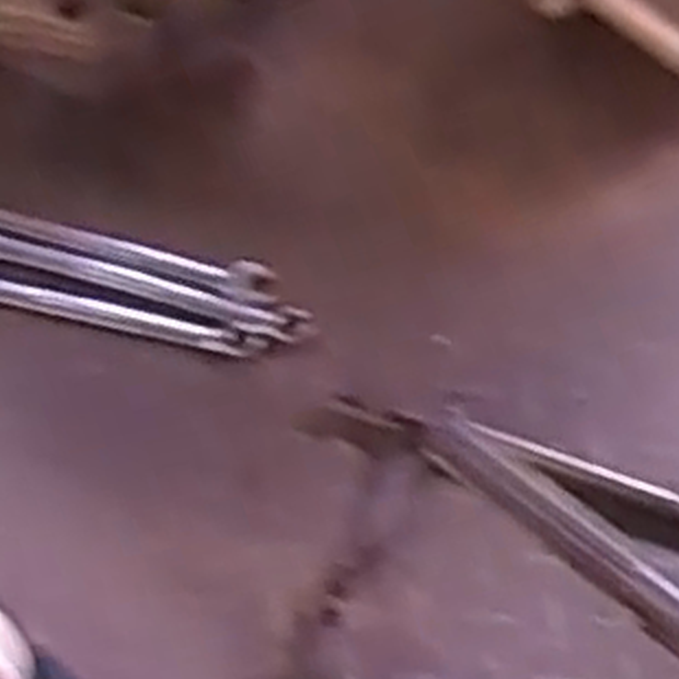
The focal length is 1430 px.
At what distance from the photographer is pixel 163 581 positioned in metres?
0.556

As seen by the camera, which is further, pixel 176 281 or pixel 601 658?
pixel 176 281

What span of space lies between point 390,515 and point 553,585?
0.072 metres

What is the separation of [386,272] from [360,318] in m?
0.032

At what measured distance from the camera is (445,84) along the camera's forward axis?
0.720 meters

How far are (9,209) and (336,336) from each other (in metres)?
0.165

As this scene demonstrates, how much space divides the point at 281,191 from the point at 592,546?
11.18 inches

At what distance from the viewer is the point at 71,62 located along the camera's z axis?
0.703m

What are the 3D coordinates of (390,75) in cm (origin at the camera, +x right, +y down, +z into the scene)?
(2.5, -12.7, 72.2)

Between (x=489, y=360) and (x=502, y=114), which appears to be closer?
(x=489, y=360)

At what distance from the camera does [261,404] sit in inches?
24.11

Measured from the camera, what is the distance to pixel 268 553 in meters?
0.565

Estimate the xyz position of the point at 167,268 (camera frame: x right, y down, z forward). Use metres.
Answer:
(-0.075, -0.030, 0.642)

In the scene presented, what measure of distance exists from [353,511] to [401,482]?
0.025m

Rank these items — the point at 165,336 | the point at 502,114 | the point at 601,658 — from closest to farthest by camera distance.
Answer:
the point at 601,658, the point at 165,336, the point at 502,114

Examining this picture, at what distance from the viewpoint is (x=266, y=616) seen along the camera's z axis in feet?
1.800

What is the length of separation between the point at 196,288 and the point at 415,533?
154 mm

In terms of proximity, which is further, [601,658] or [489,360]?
[489,360]

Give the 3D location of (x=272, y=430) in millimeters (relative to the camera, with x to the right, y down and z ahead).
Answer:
(-28, 38, 604)

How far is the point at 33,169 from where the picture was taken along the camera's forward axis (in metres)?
0.681

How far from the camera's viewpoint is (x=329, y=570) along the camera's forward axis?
55.4 cm

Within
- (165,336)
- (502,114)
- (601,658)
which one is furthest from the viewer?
(502,114)

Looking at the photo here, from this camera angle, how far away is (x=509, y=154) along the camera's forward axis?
2.301 feet
